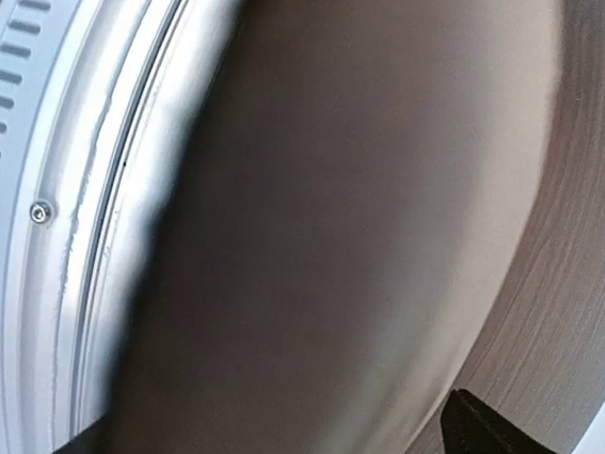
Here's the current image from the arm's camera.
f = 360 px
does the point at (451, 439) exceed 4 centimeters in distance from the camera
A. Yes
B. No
A.
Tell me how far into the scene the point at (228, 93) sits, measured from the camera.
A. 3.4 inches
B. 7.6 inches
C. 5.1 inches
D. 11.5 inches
C.
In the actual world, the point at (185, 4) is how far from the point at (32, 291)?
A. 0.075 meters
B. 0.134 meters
B.
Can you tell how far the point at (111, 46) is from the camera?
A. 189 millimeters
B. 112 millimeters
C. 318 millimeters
B.
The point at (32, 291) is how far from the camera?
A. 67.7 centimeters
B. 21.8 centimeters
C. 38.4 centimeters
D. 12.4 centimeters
D.
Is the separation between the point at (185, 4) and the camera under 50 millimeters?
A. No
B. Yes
A.
